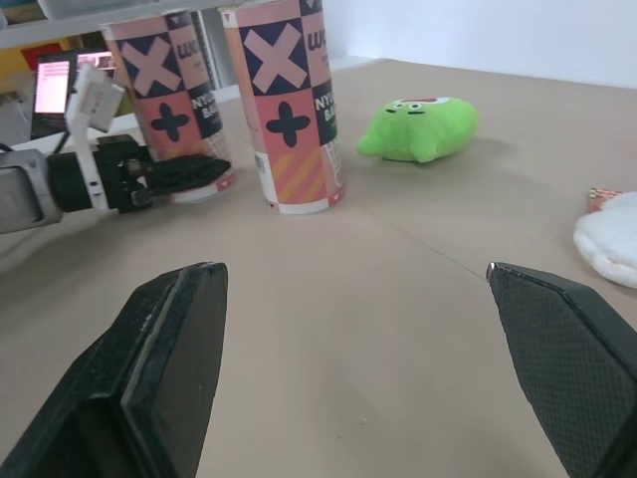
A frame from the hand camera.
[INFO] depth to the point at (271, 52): 25 cm
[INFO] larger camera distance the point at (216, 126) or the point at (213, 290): The point at (216, 126)
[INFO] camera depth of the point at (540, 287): 8 cm
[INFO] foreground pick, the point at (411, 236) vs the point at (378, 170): The point at (411, 236)
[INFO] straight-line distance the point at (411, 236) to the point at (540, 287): 20 cm
